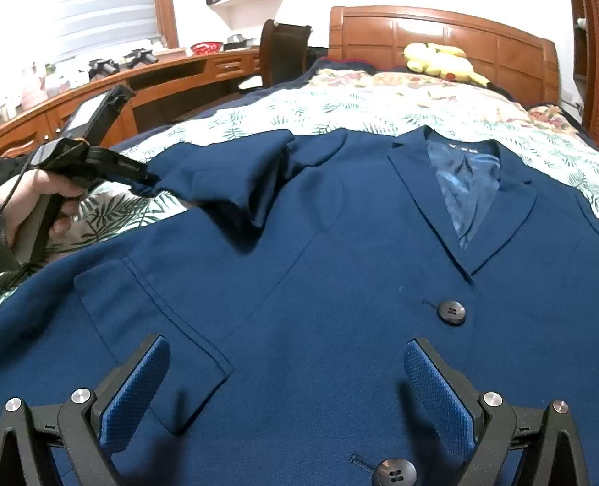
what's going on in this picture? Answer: a navy jacket is laid out on a bed with leafy-print bedding, while a hand-held gripper on the left holds one of its sleeves and another gripper's jaws show at the bottom.
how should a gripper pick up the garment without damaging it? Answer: pinch the fabric gently, avoid tugging the buttons
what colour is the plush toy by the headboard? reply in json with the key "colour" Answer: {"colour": "yellow"}
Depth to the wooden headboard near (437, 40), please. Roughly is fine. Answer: 46in
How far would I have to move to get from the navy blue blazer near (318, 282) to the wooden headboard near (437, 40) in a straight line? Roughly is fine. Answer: 68in
